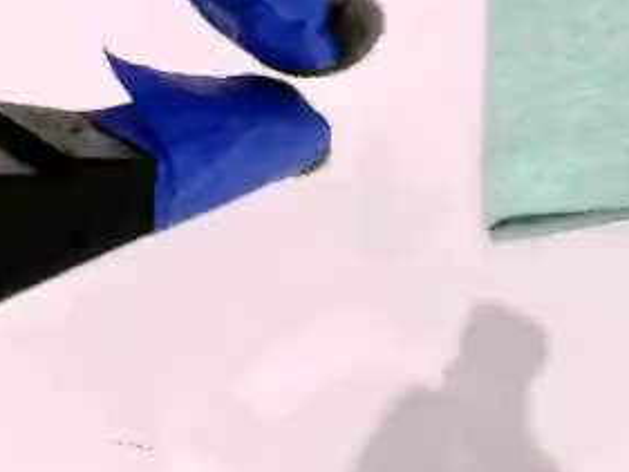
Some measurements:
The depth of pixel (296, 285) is 17.6 cm.
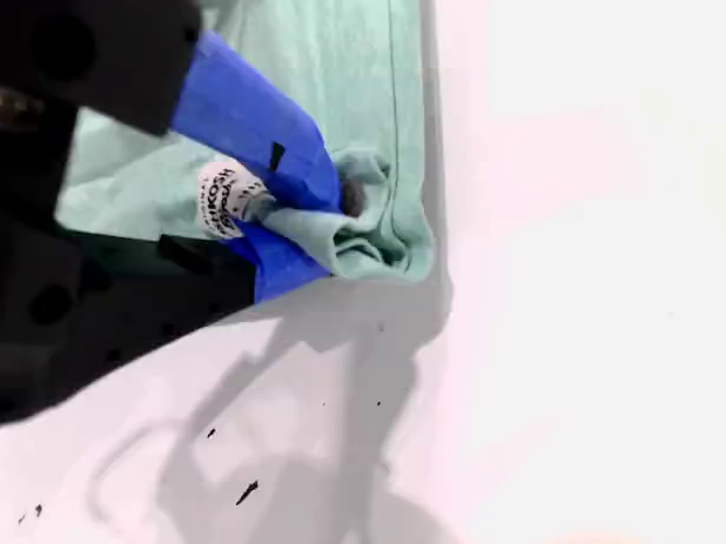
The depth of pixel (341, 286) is 14.6 cm.
